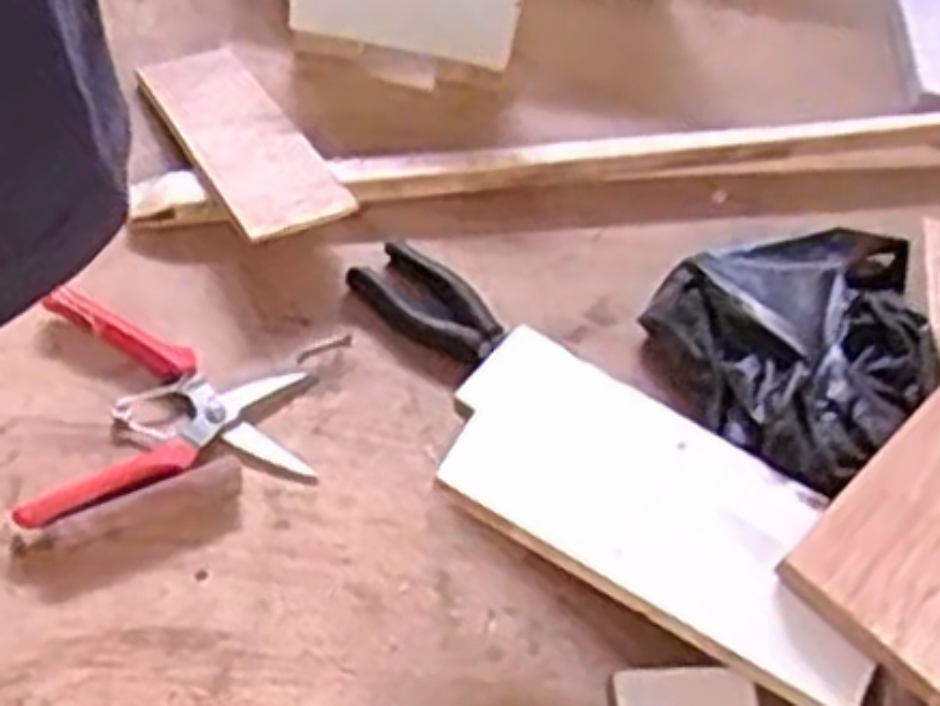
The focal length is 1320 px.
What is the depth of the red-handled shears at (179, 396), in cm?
74.0
